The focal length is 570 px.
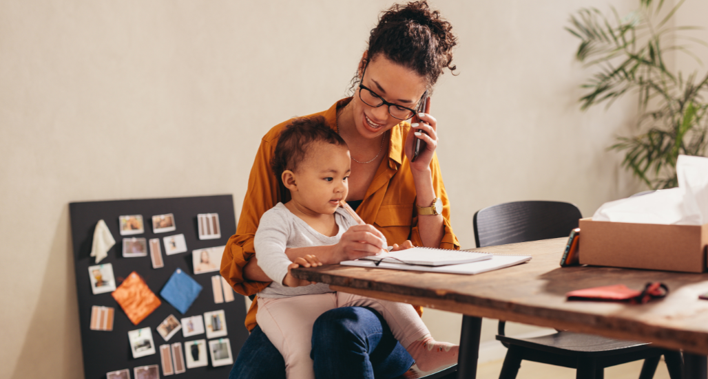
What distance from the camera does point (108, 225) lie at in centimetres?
231

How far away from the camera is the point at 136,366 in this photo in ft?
7.48

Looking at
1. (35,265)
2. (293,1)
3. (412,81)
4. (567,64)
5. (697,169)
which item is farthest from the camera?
(567,64)

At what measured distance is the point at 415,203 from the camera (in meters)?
1.69

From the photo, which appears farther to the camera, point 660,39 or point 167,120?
point 660,39

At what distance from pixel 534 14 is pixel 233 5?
1867mm

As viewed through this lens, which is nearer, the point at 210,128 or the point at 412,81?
the point at 412,81

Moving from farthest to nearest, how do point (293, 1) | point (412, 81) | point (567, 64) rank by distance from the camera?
1. point (567, 64)
2. point (293, 1)
3. point (412, 81)

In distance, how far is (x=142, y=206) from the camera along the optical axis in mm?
2398

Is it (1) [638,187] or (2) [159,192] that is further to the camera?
(1) [638,187]

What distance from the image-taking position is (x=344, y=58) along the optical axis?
2.92 metres

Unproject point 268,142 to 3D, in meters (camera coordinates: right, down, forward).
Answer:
(-0.23, -0.13, 1.57)

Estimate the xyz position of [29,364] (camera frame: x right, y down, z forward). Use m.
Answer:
(-1.26, 0.68, 2.19)

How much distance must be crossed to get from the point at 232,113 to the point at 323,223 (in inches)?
52.5

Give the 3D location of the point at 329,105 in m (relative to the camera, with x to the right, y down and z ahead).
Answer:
(-0.12, -0.42, 2.87)

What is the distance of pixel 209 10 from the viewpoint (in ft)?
8.36

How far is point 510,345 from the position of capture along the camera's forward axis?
1.64m

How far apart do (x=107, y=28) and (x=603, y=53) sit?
2970 mm

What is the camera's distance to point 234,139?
2626 mm

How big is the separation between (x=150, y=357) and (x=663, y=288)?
2041 millimetres

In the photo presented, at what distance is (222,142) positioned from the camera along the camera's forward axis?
8.53 ft

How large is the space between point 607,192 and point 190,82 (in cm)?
280

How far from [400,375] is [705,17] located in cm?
358
